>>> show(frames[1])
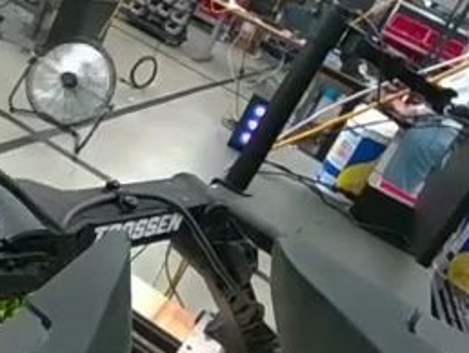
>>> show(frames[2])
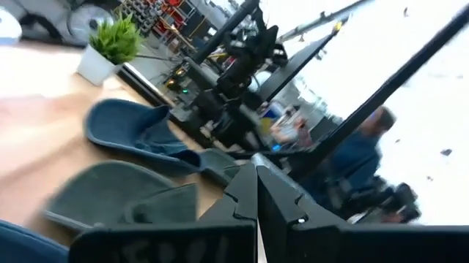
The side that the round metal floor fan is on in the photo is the left.
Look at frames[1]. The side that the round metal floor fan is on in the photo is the left.
